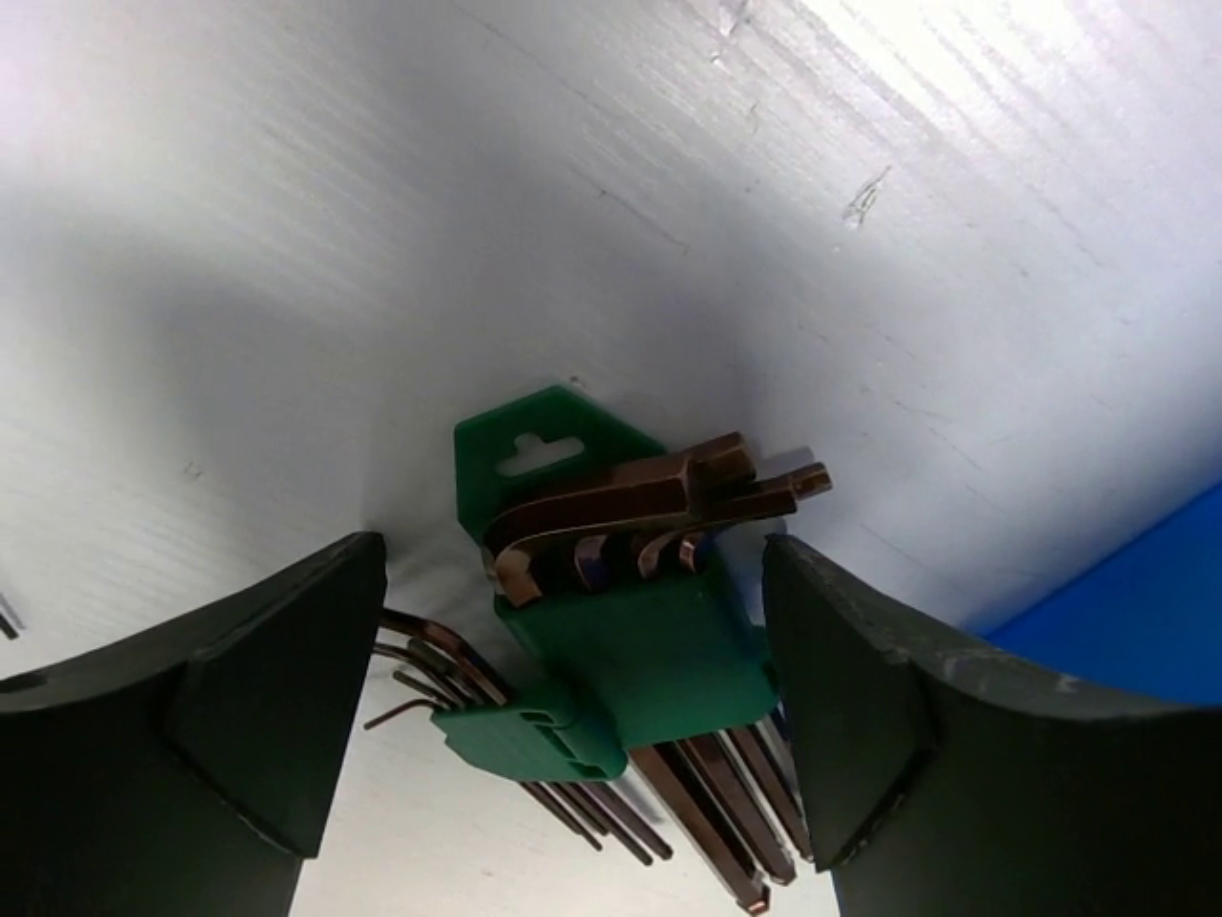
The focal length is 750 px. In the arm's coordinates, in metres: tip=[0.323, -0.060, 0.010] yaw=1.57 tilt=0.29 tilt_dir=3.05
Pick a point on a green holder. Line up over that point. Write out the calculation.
Green holder: at (659, 660)
Spot straight below the gripper: (569, 550)
Error right in the picture ≈ 0.018 m
Error up in the picture ≈ -0.020 m
Picture right, in the arm's axes = (cos(yaw), sin(yaw)) = (cos(1.57), sin(1.57)) = (0.001, 1.000)
Picture up, in the arm's axes = (-sin(yaw), cos(yaw)) = (-1.000, 0.001)
Move = error right × picture right + error up × picture up = 0.018 × (0.001, 1.000) + (-0.020) × (-1.000, 0.001) = (0.020, 0.018) m
New position = tip + move = (0.323, -0.060) + (0.020, 0.018) = (0.343, -0.042) m
Length of the move = √(0.020² + 0.018²) = 0.027 m
Lined up already (within 0.02 m)? 0.027 ≥ 0.02, so no
